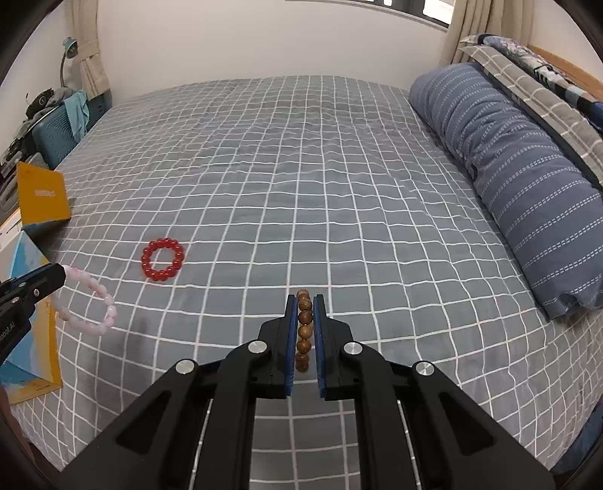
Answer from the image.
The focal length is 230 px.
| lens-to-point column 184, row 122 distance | 608 millimetres |
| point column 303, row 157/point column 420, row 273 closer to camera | point column 420, row 273 |
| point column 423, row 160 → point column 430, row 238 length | 292 millimetres |
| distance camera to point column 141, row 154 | 494 millimetres |
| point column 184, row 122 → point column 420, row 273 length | 782 millimetres |
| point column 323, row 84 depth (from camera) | 726 millimetres |
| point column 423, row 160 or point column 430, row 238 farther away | point column 423, row 160 |
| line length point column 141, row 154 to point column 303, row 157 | 467 millimetres |
